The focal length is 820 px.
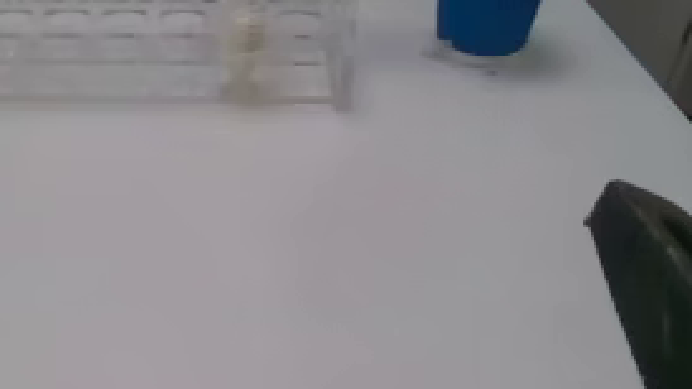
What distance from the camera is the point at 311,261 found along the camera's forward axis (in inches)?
14.87

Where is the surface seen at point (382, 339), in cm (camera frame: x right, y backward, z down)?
(1.4, -34.2, 6.0)

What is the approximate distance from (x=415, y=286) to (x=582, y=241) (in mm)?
91

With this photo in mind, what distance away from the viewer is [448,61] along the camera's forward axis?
0.550m

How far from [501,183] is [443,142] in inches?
1.71

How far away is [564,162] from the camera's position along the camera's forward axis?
0.464 meters

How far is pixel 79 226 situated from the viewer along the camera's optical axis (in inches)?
15.00

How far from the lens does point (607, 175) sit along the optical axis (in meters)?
0.456

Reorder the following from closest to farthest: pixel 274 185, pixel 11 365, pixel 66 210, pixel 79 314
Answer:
pixel 11 365 < pixel 79 314 < pixel 66 210 < pixel 274 185

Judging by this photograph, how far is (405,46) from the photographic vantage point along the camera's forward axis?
56.4 cm

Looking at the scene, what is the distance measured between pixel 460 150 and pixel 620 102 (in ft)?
0.388

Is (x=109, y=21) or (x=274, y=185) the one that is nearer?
(x=274, y=185)

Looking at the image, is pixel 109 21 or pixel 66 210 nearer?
pixel 66 210

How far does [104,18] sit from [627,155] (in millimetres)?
301

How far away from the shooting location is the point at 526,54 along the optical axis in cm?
56.7

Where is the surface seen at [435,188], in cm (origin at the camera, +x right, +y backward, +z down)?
(4.4, -43.4, -0.3)

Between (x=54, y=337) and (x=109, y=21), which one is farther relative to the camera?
(x=109, y=21)

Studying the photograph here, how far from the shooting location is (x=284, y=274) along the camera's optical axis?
0.369m

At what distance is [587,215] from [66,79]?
0.296 metres

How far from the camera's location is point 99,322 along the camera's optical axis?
0.332 m

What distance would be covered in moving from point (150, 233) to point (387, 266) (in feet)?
0.366

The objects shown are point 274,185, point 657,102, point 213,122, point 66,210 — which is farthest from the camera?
point 657,102

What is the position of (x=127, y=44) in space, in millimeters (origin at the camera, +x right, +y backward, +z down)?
(-127, -467, -87)
